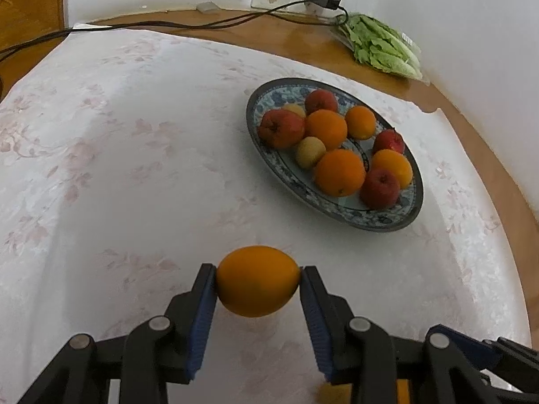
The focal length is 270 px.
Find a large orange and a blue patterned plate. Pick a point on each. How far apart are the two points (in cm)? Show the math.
Large orange: at (256, 278), depth ≈ 10.4 cm
Blue patterned plate: at (273, 94), depth ≈ 23.5 cm
Difference in the image plane ≈ 13.0 cm
Depth difference = 23.5 - 10.4 = 13.1 cm
Straight-line distance = √(difference in the image plane² + depth difference²) = √(13.0² + 13.1²) = 18.5 cm
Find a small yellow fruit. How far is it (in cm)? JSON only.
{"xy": [311, 150], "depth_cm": 18.9}
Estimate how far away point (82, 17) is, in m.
0.263
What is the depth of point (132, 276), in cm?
12.9
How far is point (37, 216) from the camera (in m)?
0.125
